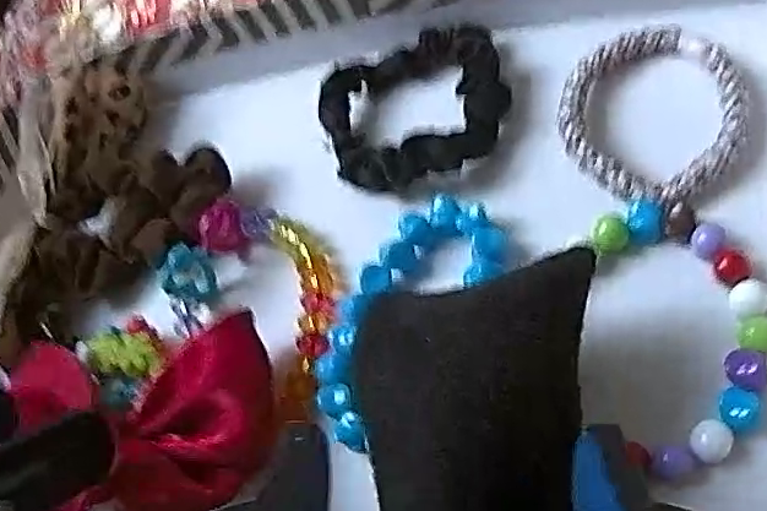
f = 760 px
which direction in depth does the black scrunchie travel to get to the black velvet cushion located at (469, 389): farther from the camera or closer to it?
closer
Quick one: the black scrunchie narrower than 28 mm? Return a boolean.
false
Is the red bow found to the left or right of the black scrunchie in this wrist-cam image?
left
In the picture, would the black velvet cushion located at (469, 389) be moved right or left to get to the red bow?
left
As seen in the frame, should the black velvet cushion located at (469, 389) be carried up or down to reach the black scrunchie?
up
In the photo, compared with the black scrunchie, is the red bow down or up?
down
